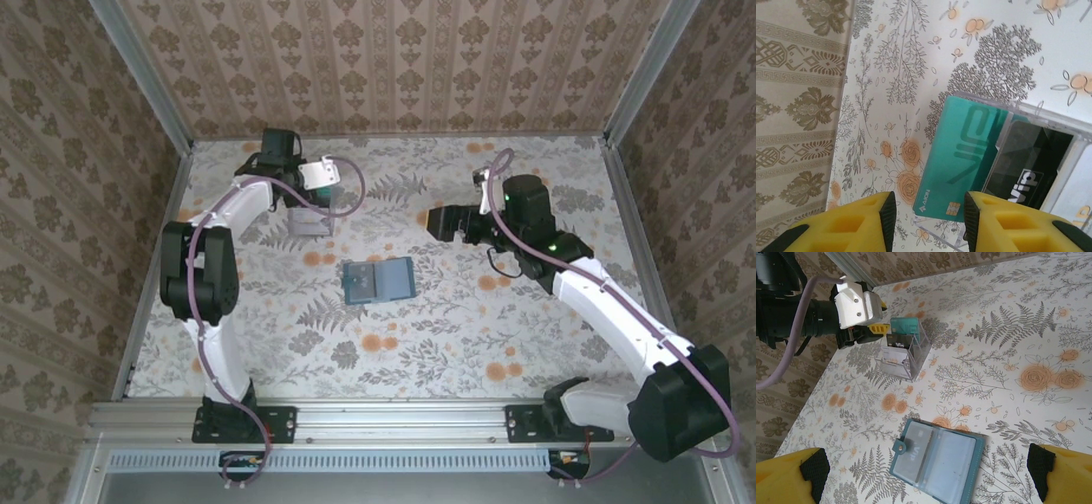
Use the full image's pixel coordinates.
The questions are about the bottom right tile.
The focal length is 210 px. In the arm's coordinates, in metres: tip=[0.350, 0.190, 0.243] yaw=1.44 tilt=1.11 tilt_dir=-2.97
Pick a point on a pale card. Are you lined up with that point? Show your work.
Pale card: at (914, 449)
Where the gripper would land if it went straight down: (1022, 490)
Error right in the picture ≈ -0.156 m
Error up in the picture ≈ 0.072 m
Picture right, in the arm's axes = (cos(yaw), sin(yaw)) = (cos(1.44), sin(1.44)) = (0.130, 0.991)
Picture up, in the arm's axes = (-sin(yaw), cos(yaw)) = (-0.991, 0.130)
Move = error right * picture right + error up * picture up = -0.156 * (0.130, 0.991) + 0.072 * (-0.991, 0.130) = (-0.092, -0.145) m
Target = tip + move = (0.350, 0.190) + (-0.092, -0.145) = (0.258, 0.045) m
Distance to move = sqrt((-0.092)^2 + (-0.145)^2) = 0.172 m
Lined up (within 0.02 m)? 0.172 >= 0.02, so no
